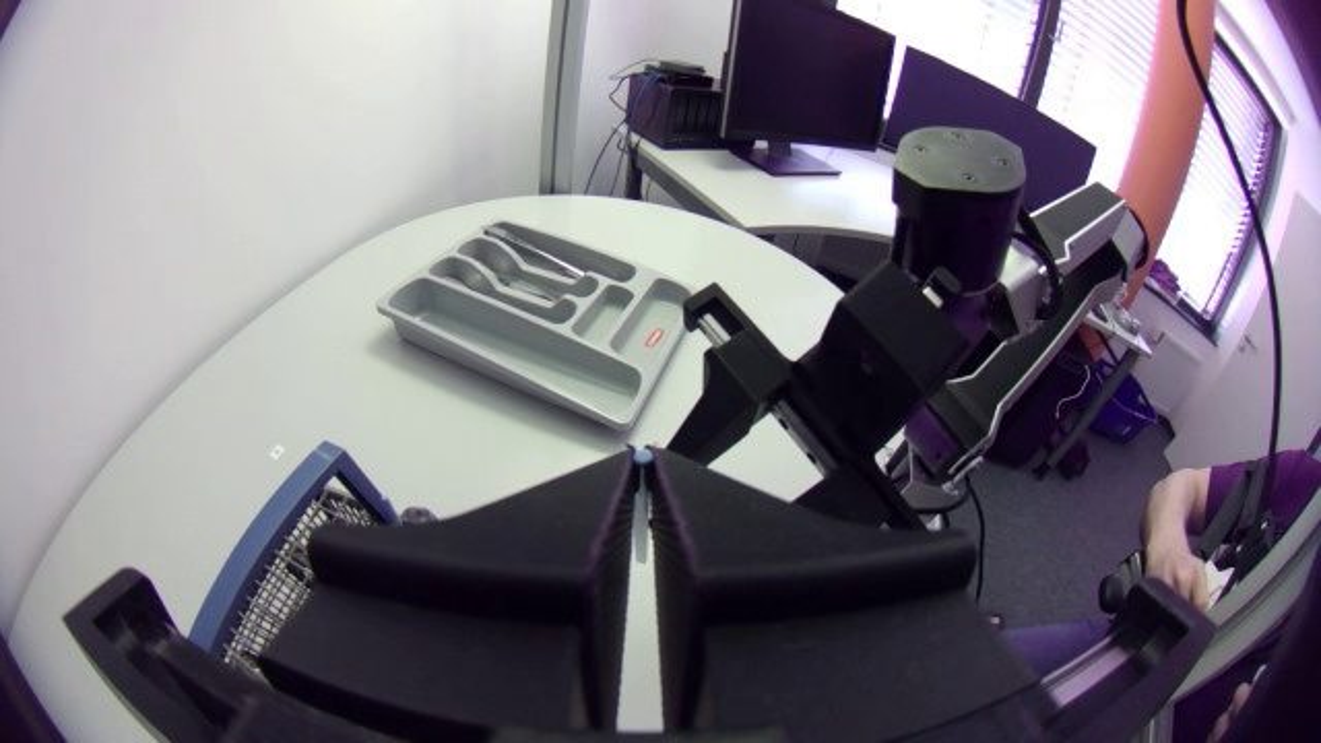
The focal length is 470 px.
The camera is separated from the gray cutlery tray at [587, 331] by 24 in.
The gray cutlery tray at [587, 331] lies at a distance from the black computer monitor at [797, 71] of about 41 in.
